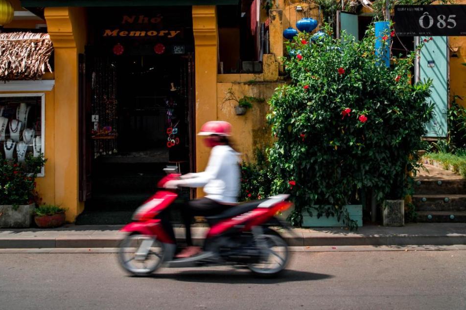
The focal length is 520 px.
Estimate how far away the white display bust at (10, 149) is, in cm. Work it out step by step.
Edges: (10, 139), (7, 159)
True size ≈ 38.0 cm
Size in pixels = √((10 - 7)² + (159 - 139)²) = 20 px
Depth = focal length · true size / size in pixels = 520 · 38.0 / 20 = 988.0 cm
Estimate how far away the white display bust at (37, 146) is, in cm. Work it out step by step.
Edges: (37, 135), (37, 157)
True size ≈ 38.5 cm
Size in pixels = 157 - 135 = 22 px
Depth = focal length · true size / size in pixels = 520 · 38.5 / 22 = 910.0 cm
